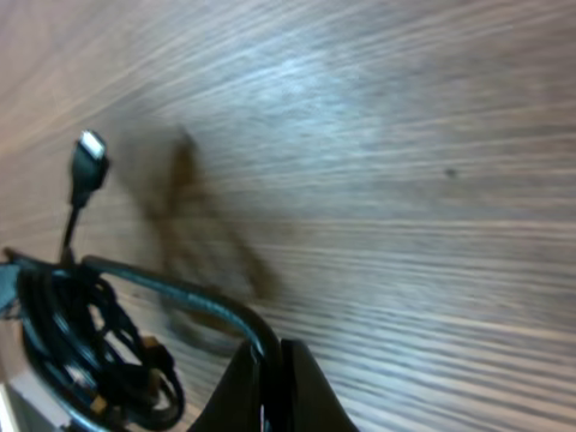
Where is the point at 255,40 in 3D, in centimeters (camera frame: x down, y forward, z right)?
(-7.3, 16.0, -1.4)

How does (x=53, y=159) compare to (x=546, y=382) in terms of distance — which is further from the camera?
(x=53, y=159)

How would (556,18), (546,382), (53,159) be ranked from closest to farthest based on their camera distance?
(556,18)
(546,382)
(53,159)

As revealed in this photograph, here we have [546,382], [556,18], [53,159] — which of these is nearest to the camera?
[556,18]

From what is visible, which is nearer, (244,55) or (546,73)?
(546,73)

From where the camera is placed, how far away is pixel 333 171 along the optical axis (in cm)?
15.2

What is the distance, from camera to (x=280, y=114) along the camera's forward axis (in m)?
0.161

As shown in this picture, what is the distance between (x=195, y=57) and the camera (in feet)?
0.605

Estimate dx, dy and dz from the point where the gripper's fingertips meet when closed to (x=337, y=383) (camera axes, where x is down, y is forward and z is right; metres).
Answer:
(0.043, 0.086, 0.026)

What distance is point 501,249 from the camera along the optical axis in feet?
0.399

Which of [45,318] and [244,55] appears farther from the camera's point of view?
[45,318]

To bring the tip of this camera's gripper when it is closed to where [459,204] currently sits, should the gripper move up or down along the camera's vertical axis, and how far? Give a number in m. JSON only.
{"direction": "up", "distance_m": 0.038}

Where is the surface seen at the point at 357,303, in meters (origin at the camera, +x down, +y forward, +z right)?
(0.036, 0.161, 0.028)

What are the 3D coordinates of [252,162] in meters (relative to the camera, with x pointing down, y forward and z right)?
(-0.024, 0.178, -0.016)

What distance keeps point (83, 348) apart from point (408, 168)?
0.568 feet

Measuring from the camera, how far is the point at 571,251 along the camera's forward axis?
110 mm

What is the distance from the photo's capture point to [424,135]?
127 mm

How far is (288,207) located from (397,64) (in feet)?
0.239

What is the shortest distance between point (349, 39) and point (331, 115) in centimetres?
2.7

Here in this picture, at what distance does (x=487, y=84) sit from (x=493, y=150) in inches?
0.75

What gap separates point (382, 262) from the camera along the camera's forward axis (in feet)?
0.489

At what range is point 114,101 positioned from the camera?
239mm

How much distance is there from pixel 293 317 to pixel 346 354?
0.099ft

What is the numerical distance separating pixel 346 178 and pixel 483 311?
66mm

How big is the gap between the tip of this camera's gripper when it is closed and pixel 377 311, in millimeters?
72

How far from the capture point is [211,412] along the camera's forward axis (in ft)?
0.198

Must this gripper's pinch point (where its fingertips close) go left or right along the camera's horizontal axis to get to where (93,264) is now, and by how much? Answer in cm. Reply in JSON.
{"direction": "left", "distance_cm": 9.9}
